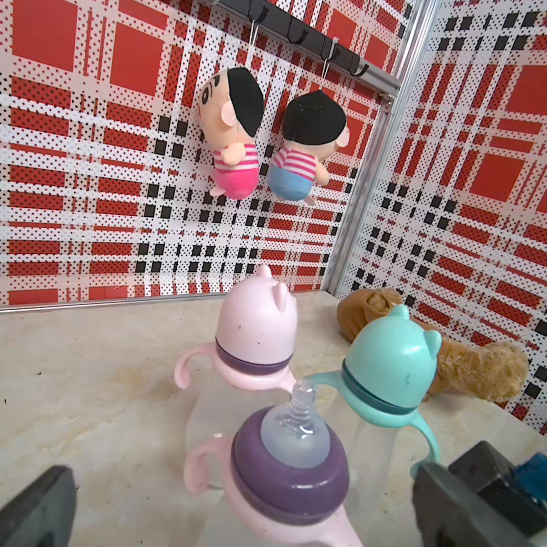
how far do the fingers have to go forward to get to the baby bottle near (382, 383)
(in centimeters)
=> 15.9 centimeters
Looking at the image, how far left or right of the fingertips is the baby bottle near (382, 383) (centimeters)?
=> right by 11.3 centimeters
